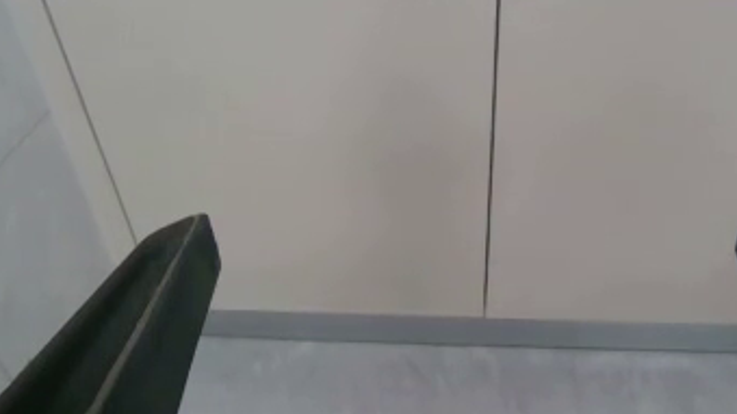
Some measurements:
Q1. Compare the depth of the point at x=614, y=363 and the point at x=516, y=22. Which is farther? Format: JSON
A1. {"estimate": "point at x=614, y=363"}

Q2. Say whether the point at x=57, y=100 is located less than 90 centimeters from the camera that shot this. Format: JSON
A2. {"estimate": true}

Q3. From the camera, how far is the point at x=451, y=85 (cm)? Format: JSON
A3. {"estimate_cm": 68.6}

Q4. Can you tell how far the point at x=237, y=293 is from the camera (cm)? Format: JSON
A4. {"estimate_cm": 89.7}

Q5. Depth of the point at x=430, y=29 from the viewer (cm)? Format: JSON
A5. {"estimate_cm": 65.2}

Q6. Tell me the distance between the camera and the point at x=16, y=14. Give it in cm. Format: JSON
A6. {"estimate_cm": 68.4}

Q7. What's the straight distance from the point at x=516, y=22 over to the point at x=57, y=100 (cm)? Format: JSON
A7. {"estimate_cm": 45.8}

